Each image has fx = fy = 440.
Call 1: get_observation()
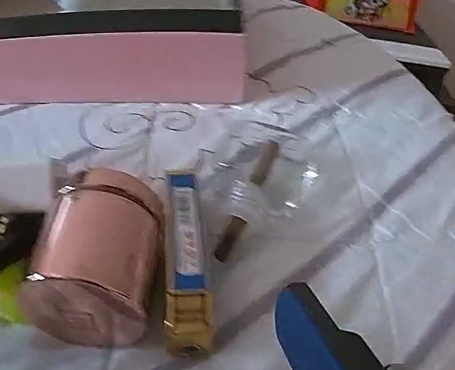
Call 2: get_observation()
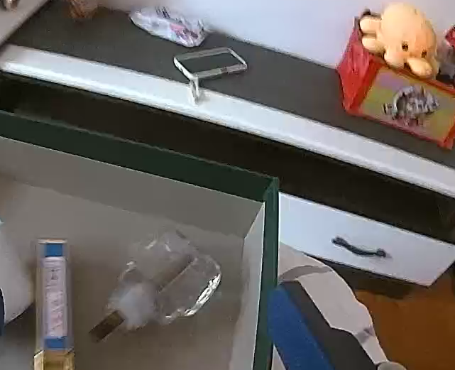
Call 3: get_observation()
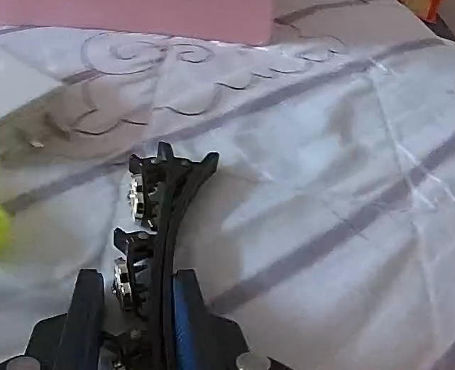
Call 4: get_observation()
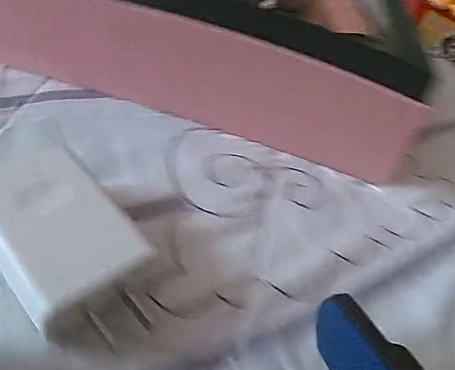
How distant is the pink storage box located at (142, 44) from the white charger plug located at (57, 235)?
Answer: ~8.7 cm
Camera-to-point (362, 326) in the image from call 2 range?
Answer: The camera is 25.6 cm from point (362, 326) in the image from call 2.
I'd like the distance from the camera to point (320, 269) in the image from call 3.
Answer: Around 13.3 cm.
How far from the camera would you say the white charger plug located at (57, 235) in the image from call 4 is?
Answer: That's 11.1 cm.
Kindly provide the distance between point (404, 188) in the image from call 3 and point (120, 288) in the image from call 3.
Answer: Straight line: 11.5 cm.
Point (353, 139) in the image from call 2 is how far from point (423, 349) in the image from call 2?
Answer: About 65.5 cm apart.
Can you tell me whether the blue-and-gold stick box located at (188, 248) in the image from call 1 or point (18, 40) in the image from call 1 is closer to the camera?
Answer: The blue-and-gold stick box located at (188, 248) in the image from call 1 is nearer the lens.
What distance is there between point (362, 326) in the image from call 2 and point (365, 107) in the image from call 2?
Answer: My estimate is 82.2 cm.
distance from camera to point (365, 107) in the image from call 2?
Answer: Depth: 99.5 cm.
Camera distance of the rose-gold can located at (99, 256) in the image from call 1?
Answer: Maybe 13.2 cm.
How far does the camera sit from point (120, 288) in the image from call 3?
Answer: That's 11.2 cm.
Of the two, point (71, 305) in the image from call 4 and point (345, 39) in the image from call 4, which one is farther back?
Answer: Point (345, 39) in the image from call 4 is further away.
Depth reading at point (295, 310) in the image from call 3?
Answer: It's 12.2 cm away.
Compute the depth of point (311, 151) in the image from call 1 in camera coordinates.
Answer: It's about 23.0 cm away.
